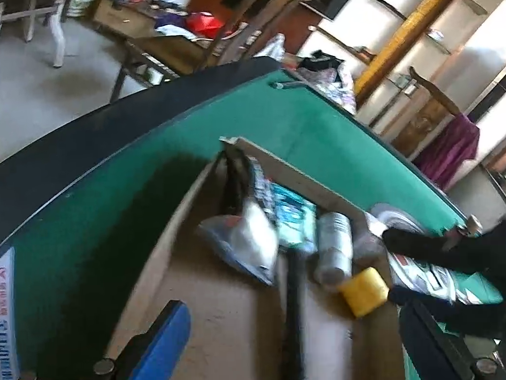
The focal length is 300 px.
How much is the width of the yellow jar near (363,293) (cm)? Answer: 4.1 centimeters
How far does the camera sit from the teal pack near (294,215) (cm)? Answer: 28.7 centimeters
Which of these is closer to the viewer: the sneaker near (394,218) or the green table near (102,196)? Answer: The green table
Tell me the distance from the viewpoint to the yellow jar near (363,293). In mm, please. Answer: 264 millimeters
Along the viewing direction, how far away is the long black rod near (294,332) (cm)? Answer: 20.6 centimeters
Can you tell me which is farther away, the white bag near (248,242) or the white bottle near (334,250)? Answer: The white bottle
